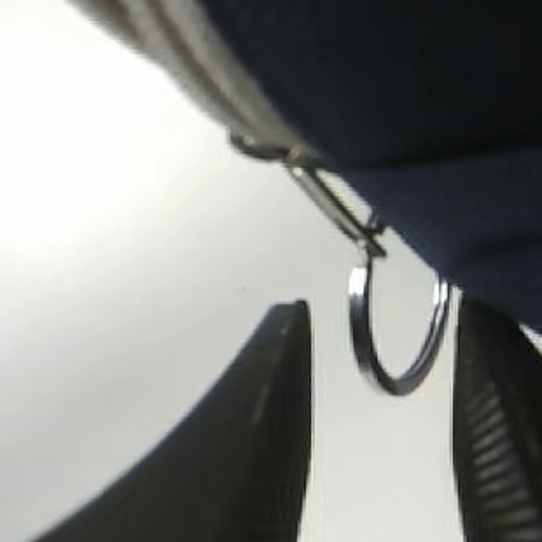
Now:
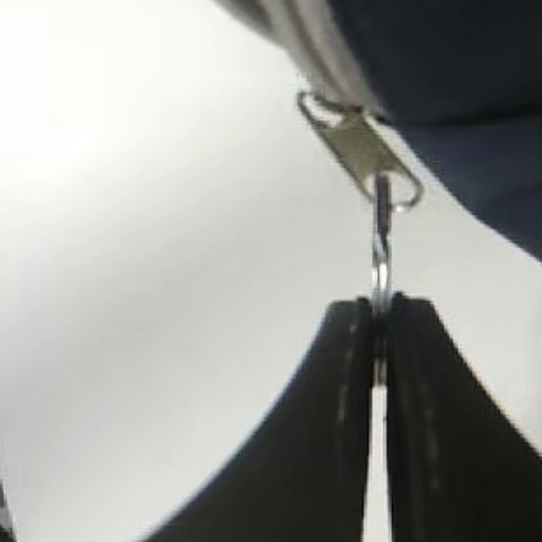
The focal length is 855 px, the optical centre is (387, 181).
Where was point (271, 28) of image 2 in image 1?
[139, 38]
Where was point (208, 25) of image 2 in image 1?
hidden
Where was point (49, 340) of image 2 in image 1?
[16, 415]
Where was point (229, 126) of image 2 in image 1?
[222, 183]
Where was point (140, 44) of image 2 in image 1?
[138, 95]
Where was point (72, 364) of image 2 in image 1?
[36, 444]
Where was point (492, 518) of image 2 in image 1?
on the gripper
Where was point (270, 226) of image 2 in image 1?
[258, 293]
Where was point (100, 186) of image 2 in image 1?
[84, 246]
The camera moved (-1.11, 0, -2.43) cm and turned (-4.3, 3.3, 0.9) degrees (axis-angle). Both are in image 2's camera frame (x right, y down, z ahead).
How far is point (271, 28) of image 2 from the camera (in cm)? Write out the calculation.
Match in image 1: (139, 38)
Lens distortion: small
With the camera's turn undone = (139, 38) rotated by (4.3, -3.3, -0.9) degrees = (77, -28)
Parallax in x = 77 - 271 = -194 px
Pixels from centre = 77 - 387 = -310 px
Depth = (focal length * move right - pixels from centre * move ahead) / parallax = (855 * (-1.11) - (-310) * (-2.43)) / (-194) = (-949.05 - 753.3) / (-194) = -1702.35 / (-194) = 8.8 cm
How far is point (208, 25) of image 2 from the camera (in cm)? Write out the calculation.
Match in image 1: hidden, so can't triangulate
Depth by eye ~ 26.7 cm
